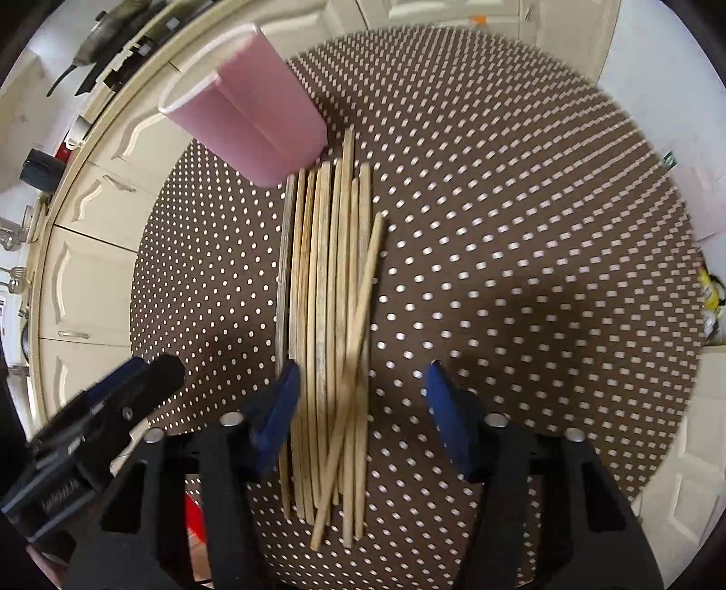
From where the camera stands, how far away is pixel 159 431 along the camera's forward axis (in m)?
0.068

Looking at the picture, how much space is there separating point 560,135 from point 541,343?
0.100 meters

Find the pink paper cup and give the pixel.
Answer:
(254,122)

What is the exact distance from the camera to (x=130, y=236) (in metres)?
0.795

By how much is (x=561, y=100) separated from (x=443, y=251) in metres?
0.119

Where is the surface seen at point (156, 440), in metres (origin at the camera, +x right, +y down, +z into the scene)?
(-0.068, 0.048, 0.065)

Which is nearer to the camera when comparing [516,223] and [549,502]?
[549,502]

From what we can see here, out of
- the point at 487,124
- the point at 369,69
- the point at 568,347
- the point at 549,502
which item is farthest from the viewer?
the point at 369,69

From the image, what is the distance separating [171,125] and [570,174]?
777 millimetres

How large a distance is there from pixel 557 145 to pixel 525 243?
58 millimetres

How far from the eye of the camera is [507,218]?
0.097m

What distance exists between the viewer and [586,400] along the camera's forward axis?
78 mm

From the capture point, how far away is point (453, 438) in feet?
0.266

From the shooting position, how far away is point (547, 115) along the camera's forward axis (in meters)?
0.097

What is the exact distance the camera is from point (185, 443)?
0.067m

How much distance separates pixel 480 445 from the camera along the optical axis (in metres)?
0.071

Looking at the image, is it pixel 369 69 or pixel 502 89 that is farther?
pixel 369 69

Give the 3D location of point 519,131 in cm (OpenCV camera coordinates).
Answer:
(7.5, -7.8, 10.1)
